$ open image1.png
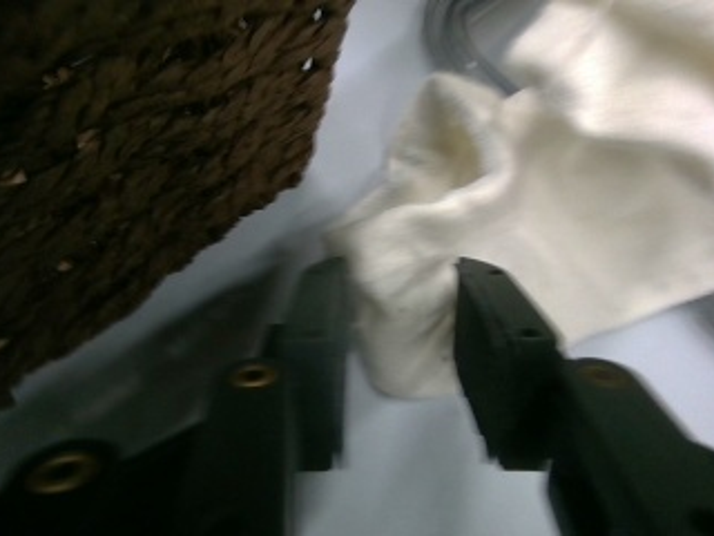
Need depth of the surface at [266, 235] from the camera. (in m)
0.117 meters

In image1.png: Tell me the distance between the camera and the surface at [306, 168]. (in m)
0.127 meters

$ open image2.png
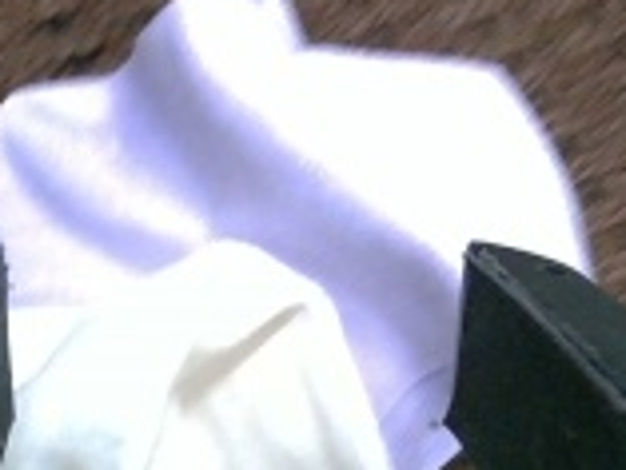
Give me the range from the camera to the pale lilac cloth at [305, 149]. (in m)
0.148 meters

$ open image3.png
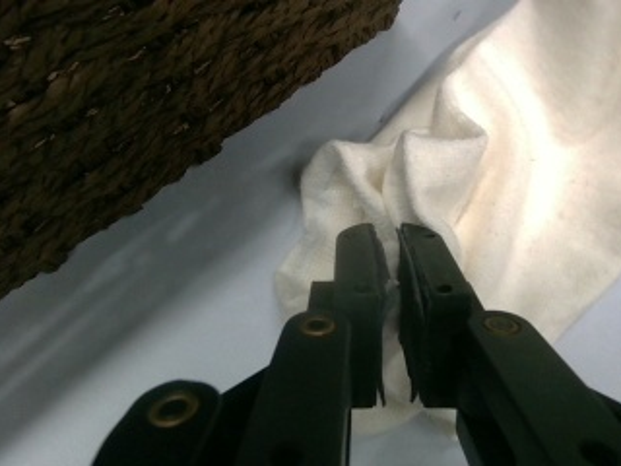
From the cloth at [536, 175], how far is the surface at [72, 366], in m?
0.134 meters

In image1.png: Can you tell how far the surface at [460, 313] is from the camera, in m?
0.089 meters

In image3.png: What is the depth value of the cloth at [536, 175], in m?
0.107 meters

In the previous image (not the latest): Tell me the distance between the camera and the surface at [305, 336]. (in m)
0.113 meters

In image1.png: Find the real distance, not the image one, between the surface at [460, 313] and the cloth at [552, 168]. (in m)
0.045 meters

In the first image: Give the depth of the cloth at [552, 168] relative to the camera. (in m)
0.110 meters

